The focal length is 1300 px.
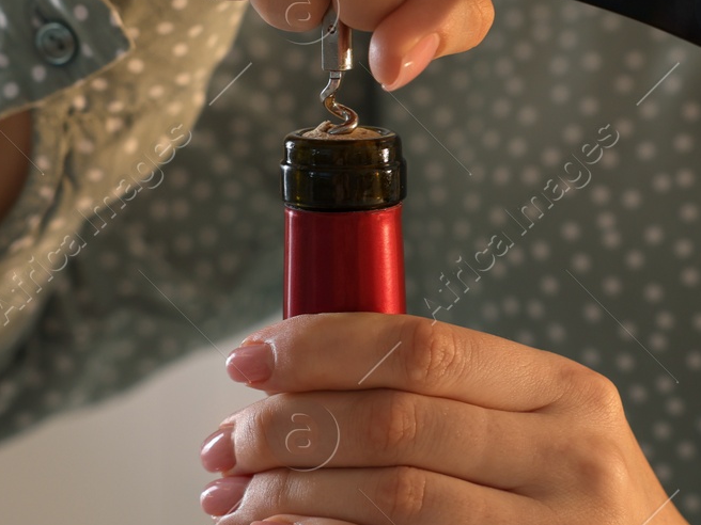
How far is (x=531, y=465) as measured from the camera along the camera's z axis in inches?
15.1

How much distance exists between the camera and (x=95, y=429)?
5.09ft

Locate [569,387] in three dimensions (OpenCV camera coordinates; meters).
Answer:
(0.07, 0.04, 0.39)

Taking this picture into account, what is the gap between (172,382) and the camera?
4.94 feet

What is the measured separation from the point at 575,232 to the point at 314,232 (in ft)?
1.08

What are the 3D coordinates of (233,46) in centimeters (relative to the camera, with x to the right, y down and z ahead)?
(-6, -12, 70)

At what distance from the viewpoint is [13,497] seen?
1604 mm

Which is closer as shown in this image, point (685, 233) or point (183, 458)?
point (685, 233)

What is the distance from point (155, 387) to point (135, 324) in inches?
31.2

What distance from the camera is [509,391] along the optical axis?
0.38 metres

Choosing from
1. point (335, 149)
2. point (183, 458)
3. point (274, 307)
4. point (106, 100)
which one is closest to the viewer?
point (335, 149)

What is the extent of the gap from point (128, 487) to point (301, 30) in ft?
4.15

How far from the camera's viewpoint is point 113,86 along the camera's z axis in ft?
1.77

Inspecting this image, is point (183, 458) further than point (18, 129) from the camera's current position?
Yes

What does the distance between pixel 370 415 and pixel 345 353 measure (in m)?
0.02

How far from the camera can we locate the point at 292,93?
708 millimetres

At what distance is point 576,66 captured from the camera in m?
0.67

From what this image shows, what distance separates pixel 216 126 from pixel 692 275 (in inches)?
10.4

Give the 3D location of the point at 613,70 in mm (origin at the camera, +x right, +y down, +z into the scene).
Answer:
(135, -99, 657)

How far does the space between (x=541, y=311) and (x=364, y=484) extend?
316mm

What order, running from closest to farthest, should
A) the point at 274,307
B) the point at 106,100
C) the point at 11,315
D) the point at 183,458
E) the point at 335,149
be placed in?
the point at 335,149
the point at 106,100
the point at 11,315
the point at 274,307
the point at 183,458

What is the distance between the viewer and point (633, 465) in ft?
1.30

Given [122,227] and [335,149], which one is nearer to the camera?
[335,149]
